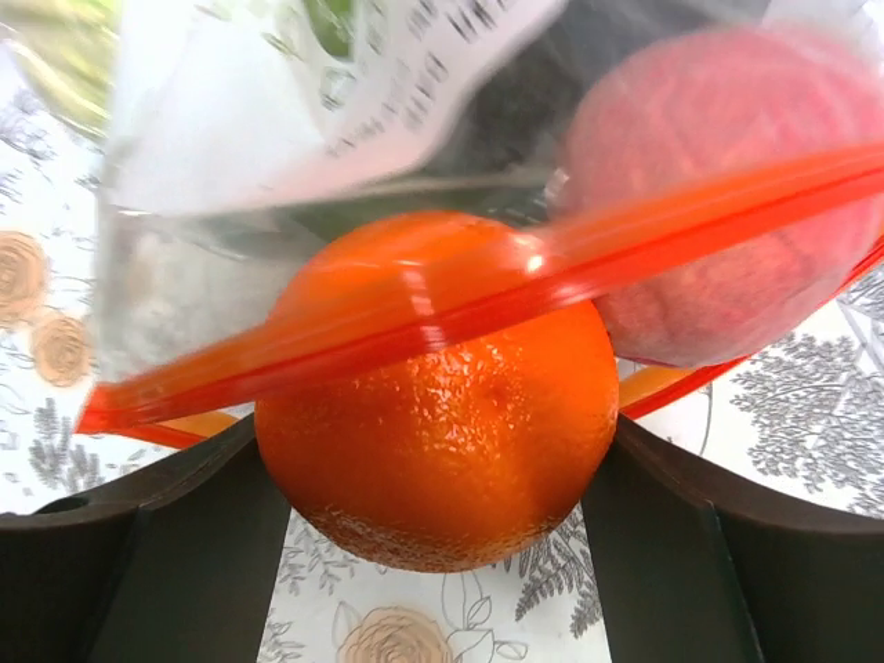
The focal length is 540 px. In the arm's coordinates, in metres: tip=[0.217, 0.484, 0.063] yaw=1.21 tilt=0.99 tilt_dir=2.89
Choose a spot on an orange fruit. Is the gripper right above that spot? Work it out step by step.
Orange fruit: at (435, 401)
Where the gripper would land: (437, 407)
Gap right in the picture: about 0.010 m
Gap up in the picture: about 0.002 m
Picture right, in the arm's axes = (cos(yaw), sin(yaw)) = (cos(1.21), sin(1.21)) = (0.353, 0.936)
Picture up, in the arm's axes = (-sin(yaw), cos(yaw)) = (-0.936, 0.353)
Move = gap right * picture right + gap up * picture up = 0.010 * (0.353, 0.936) + 0.002 * (-0.936, 0.353) = (0.002, 0.010) m
Target = tip + move = (0.217, 0.484) + (0.002, 0.010) = (0.219, 0.494) m
Distance to move = sqrt(0.002^2 + 0.010^2) = 0.010 m
Lined up (within 0.02 m)? 0.010 < 0.02, so yes
